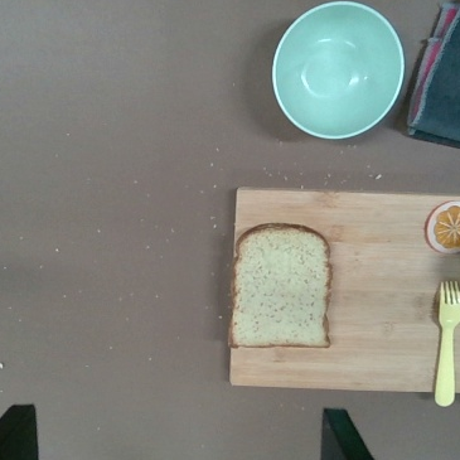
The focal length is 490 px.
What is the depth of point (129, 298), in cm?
57.2
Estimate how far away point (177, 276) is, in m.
0.563
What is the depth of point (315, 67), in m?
0.481
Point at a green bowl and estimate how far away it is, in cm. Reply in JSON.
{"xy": [337, 69], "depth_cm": 48.0}
